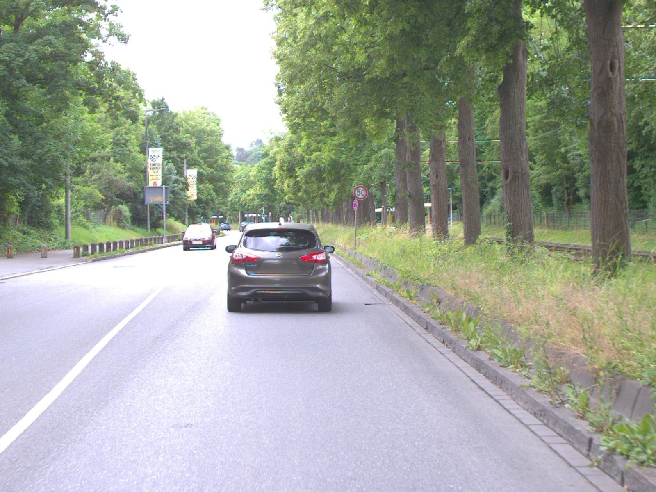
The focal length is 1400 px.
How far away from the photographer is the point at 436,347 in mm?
17424

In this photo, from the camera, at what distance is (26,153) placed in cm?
5964

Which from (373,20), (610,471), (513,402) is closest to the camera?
(610,471)

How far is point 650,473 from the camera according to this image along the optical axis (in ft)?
25.7

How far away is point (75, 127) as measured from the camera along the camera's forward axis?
6560 cm

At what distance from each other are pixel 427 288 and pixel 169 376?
13.1 metres

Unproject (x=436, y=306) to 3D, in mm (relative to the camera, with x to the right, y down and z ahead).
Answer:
(1652, 917, 21524)

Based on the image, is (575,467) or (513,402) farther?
(513,402)

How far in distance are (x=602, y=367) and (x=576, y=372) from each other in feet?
3.63

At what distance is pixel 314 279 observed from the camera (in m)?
22.7

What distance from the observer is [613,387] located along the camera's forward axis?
9380 millimetres

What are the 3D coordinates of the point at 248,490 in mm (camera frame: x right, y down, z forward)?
(-456, 1391, 8028)

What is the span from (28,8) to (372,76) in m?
28.2

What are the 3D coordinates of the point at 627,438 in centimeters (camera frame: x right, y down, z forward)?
(183, 116, 862)

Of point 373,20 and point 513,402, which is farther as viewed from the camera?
point 373,20

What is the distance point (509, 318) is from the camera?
15186 millimetres

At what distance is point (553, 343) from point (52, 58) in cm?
5406

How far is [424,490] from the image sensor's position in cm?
815

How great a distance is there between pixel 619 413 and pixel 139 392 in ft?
15.1

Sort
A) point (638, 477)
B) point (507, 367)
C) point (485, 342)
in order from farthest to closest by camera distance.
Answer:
point (485, 342) > point (507, 367) > point (638, 477)

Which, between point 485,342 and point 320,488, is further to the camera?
point 485,342

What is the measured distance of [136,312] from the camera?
2359cm

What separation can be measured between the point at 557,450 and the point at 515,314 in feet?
18.4
